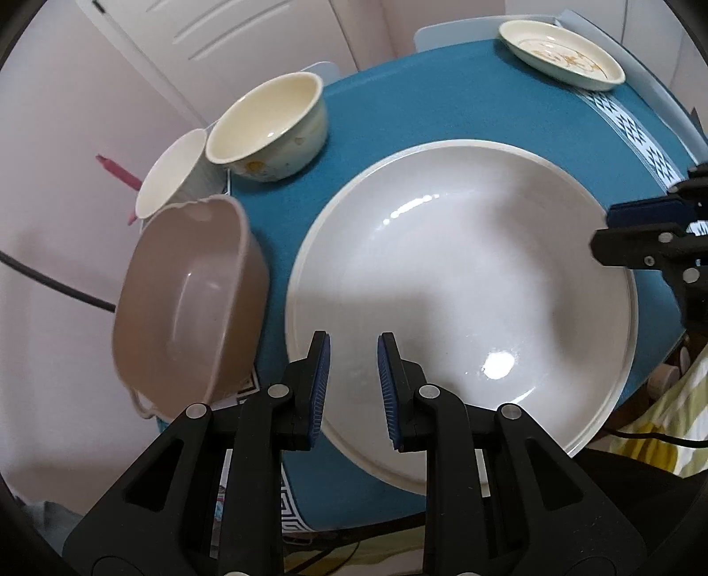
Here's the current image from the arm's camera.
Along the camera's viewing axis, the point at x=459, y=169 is 0.154 m out.
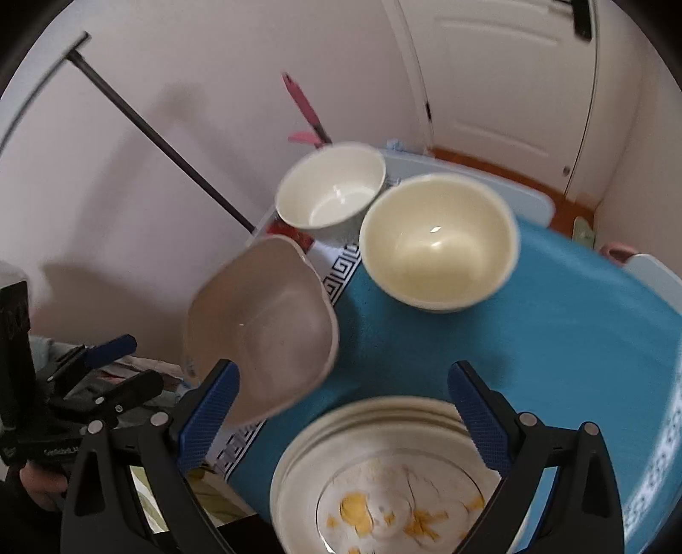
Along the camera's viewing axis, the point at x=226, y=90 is 0.406 m out.
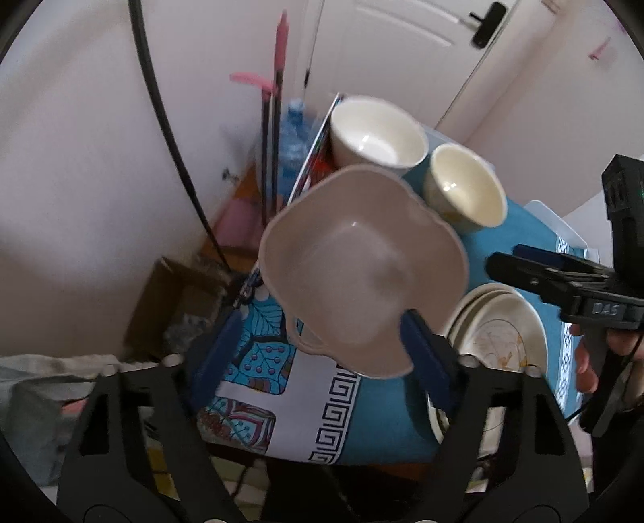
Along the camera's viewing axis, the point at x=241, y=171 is 0.925 m out.
